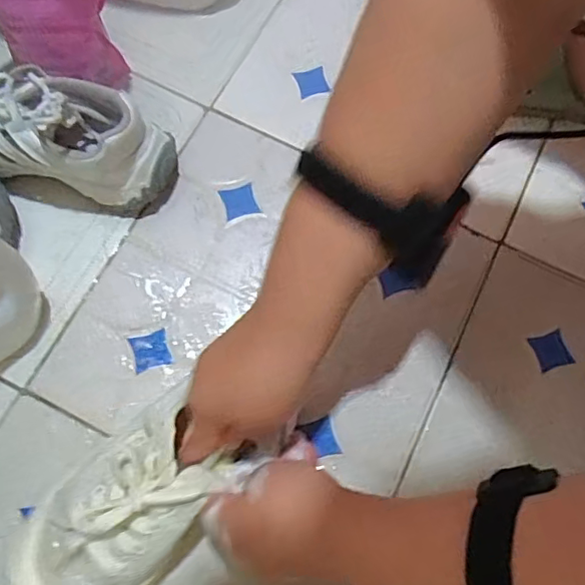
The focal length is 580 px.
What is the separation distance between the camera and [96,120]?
492mm

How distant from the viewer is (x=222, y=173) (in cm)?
53.1

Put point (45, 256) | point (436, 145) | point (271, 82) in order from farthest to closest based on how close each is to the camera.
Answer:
point (271, 82)
point (45, 256)
point (436, 145)

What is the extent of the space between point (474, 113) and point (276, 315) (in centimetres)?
14.3

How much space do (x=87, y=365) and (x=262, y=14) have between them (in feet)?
1.267

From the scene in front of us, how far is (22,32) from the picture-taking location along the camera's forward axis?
0.462 meters

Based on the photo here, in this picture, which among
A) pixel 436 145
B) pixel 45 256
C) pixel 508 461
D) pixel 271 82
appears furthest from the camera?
pixel 271 82

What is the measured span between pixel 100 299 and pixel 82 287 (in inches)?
0.83

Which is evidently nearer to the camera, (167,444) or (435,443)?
(167,444)

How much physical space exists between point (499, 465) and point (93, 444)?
1.049ft

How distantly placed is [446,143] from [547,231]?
301mm

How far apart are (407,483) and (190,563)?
0.571ft

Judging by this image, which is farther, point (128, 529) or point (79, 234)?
point (79, 234)

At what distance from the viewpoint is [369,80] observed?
0.890ft

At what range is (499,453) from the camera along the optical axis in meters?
0.461

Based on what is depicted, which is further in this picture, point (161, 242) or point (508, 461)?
point (161, 242)

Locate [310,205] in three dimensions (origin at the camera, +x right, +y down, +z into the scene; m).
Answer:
(0.009, -0.047, 0.306)

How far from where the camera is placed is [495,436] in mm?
466

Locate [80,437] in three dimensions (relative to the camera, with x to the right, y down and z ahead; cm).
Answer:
(-16.9, 11.3, 46.1)

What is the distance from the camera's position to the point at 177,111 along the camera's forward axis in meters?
0.548

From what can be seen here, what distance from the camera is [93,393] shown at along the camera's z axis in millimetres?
470

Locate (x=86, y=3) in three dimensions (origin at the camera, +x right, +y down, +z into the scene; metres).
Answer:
(-0.167, -0.236, 0.457)

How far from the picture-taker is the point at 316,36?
1.896ft
